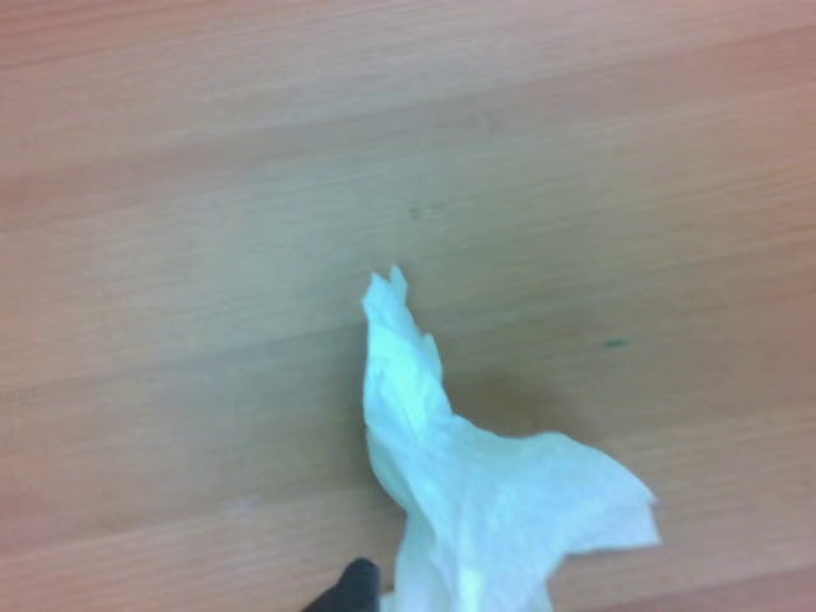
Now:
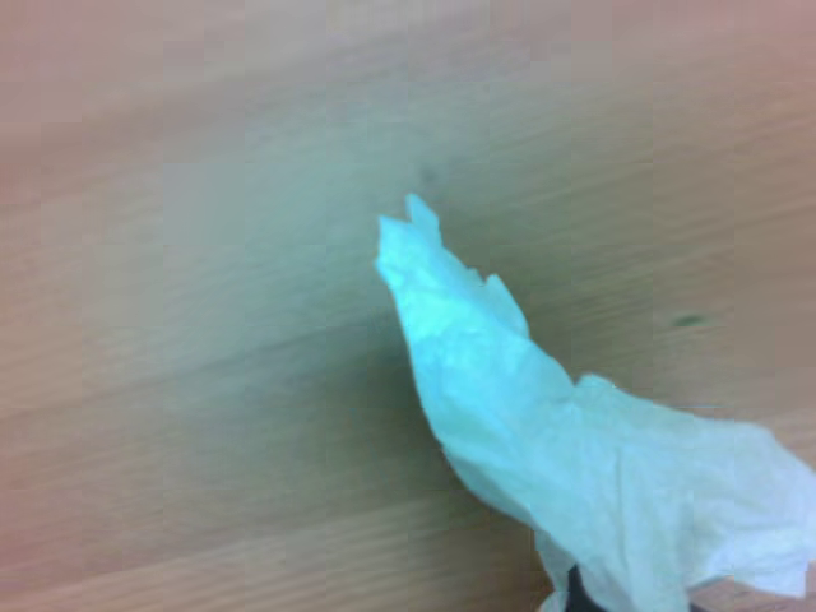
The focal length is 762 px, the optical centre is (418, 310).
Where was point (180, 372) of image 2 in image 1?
[197, 358]
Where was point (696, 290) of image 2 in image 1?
[622, 319]
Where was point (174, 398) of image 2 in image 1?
[190, 379]
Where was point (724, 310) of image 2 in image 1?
[643, 337]
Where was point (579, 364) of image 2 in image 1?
[527, 372]
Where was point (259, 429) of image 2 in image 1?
[260, 410]
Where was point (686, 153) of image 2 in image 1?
[620, 211]
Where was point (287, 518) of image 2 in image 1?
[277, 487]
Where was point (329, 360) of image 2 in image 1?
[324, 356]
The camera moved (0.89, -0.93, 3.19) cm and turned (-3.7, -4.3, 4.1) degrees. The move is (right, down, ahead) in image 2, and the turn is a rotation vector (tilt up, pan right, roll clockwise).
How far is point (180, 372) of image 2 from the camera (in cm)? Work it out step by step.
Match in image 1: (197, 358)
Lens distortion: small
With the camera's turn undone = (197, 358) rotated by (3.7, 4.3, -4.1) degrees = (260, 322)
Parallax in x = 260 - 180 = 80 px
Pixels from centre = 260 - 418 = -158 px
Depth = (focal length · move right - pixels from centre · move ahead) / parallax = (762 · 0.89 - (-158) · 3.19) / 80 = (678.18 - (-504.02)) / 80 = 1182.2 / 80 = 14.8 cm
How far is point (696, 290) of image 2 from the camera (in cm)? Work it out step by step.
Match in image 1: (622, 319)
Lens distortion: small
With the camera's turn undone = (622, 319) rotated by (3.7, 4.3, -4.1) degrees = (683, 252)
Parallax in y = 252 - 290 = -38 px
Pixels from centre = 252 - 310 = -58 px
Depth = (focal length · move down - pixels from centre · move ahead) / parallax = (762 · (-0.93) - (-58) · 3.19) / (-38) = (-708.66 - (-185.02)) / (-38) = -523.64 / (-38) = 13.8 cm
